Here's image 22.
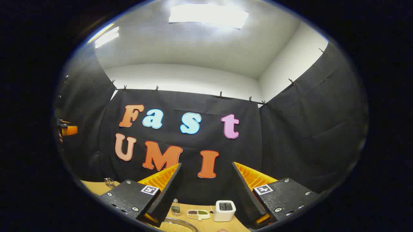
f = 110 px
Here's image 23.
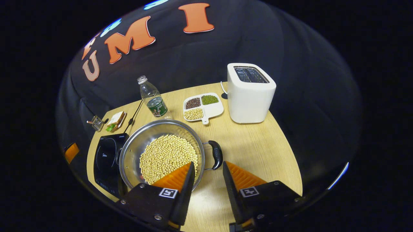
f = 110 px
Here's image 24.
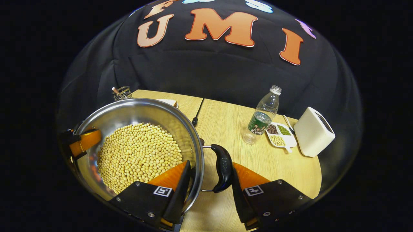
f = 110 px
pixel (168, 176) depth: 10 cm
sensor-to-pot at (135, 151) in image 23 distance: 28 cm
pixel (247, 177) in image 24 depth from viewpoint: 10 cm
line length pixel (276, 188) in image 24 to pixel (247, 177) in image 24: 4 cm
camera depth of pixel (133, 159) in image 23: 26 cm
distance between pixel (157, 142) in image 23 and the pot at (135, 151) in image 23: 9 cm
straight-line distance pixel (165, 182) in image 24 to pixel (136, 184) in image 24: 3 cm
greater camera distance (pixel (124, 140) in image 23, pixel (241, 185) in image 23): Pixel (124, 140) in image 23
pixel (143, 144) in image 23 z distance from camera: 30 cm
